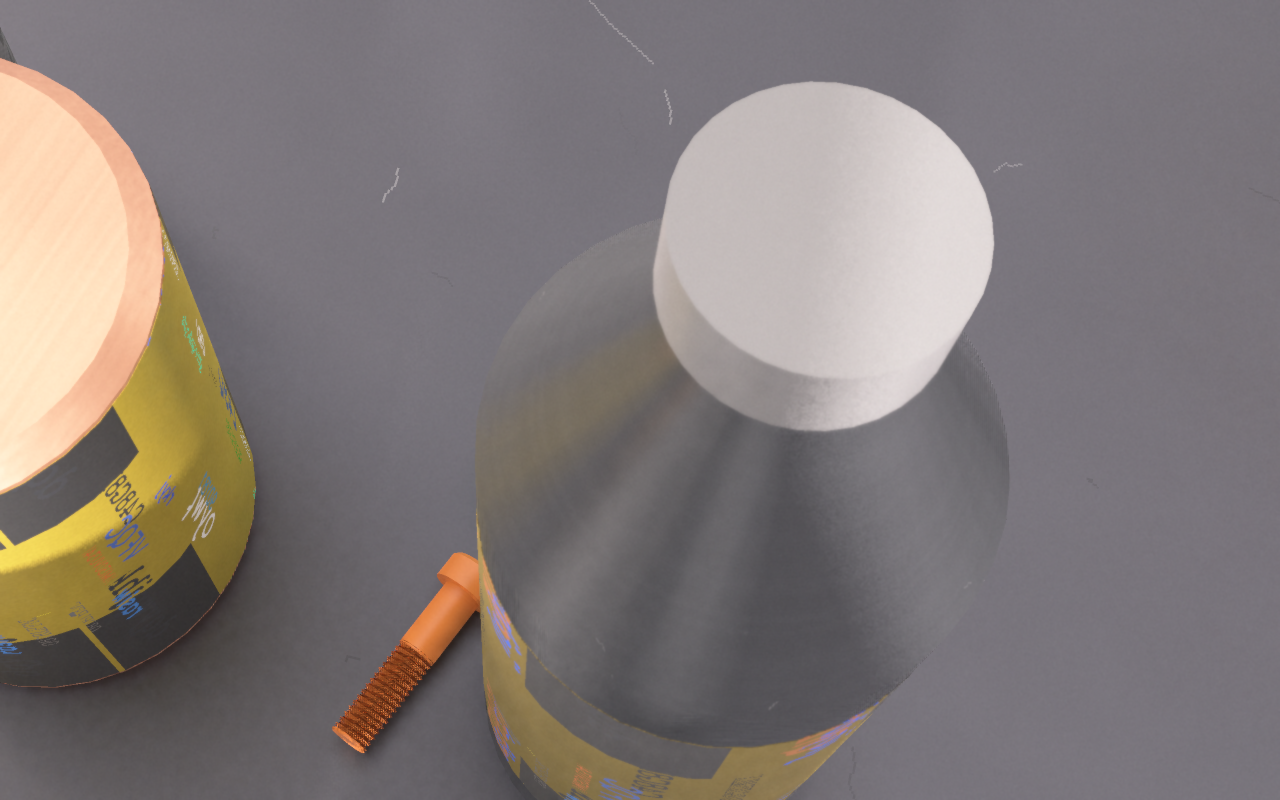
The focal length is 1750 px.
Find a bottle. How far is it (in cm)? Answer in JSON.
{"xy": [739, 467], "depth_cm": 17.6}
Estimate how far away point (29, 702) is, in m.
0.331
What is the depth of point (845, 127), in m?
0.162
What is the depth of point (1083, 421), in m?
0.368
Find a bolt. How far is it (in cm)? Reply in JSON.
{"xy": [414, 652], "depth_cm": 33.1}
